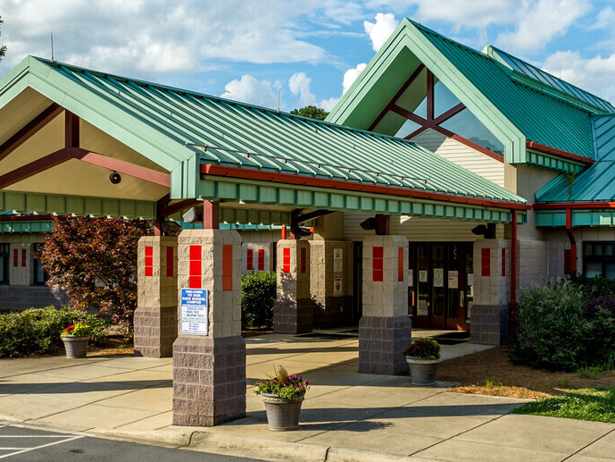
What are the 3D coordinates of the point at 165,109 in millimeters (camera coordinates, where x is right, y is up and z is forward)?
(-2241, 1917, 13017)

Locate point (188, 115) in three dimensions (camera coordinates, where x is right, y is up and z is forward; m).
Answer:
(-1.92, 1.86, 13.33)

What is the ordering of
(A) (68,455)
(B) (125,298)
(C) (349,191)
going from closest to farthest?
(A) (68,455) → (C) (349,191) → (B) (125,298)

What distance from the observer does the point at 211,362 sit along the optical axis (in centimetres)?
1147

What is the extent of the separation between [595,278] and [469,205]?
4336 millimetres

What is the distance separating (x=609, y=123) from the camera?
87.9 ft

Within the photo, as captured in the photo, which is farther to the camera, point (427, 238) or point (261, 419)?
point (427, 238)

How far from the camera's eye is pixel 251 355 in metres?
19.3

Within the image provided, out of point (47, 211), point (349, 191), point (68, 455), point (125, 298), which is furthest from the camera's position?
point (125, 298)

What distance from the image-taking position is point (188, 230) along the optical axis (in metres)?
12.0

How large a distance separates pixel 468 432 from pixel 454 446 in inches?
34.8

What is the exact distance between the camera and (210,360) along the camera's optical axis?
11.5 m

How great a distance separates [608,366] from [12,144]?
11973mm

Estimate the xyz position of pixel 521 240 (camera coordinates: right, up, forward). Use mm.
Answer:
(5229, -234, 20993)

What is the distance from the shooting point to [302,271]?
77.0 ft

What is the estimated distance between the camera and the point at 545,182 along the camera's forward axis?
75.5 feet

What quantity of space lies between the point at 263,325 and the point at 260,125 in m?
11.4

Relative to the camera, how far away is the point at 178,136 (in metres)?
11.5

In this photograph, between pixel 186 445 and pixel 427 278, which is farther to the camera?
pixel 427 278

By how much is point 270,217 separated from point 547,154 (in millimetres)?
7321

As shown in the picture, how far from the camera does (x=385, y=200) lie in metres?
14.9

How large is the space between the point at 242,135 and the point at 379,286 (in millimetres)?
4249
